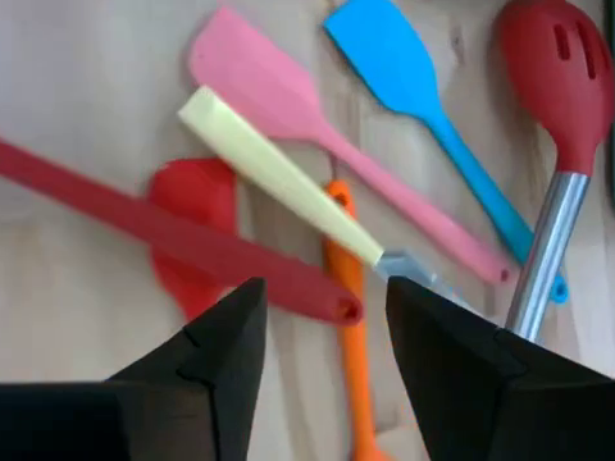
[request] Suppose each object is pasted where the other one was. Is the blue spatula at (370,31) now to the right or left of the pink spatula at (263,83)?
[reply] left
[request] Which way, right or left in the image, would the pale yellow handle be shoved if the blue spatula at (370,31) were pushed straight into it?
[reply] left
